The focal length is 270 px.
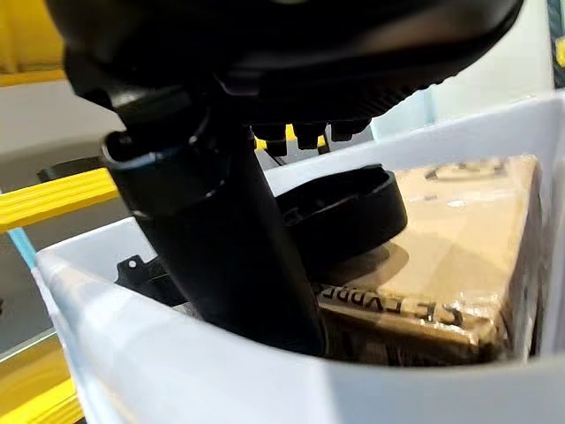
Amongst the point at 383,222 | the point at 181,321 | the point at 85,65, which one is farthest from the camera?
the point at 383,222

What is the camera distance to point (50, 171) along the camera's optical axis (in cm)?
54.0

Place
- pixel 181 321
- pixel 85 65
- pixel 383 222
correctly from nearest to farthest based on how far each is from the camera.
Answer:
pixel 85 65
pixel 181 321
pixel 383 222

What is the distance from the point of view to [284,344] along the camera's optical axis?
8.3 cm

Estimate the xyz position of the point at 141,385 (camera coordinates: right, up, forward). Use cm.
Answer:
(-3.5, -4.2, 6.7)

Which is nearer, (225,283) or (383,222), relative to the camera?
(225,283)

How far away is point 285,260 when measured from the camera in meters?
0.076

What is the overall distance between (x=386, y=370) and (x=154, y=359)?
0.055m

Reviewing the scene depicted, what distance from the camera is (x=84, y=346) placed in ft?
0.340

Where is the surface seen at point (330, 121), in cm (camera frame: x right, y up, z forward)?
(1.3, 2.6, 7.1)

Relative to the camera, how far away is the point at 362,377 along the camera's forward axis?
5.4cm

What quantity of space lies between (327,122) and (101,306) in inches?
4.09

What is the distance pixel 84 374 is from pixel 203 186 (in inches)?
4.35

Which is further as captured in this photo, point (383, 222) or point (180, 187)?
point (383, 222)

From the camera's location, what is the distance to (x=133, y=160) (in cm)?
5.6

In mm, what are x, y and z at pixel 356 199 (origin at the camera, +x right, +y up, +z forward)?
(33, 9, 117)

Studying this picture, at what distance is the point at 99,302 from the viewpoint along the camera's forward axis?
0.344ft

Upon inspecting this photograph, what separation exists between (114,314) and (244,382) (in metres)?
0.062

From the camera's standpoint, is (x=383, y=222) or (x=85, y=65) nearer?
(x=85, y=65)

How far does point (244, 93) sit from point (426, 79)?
0.038 m

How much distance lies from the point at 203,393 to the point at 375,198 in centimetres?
9.7

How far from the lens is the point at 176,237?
6.4 centimetres

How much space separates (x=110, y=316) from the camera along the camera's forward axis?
9.1 cm
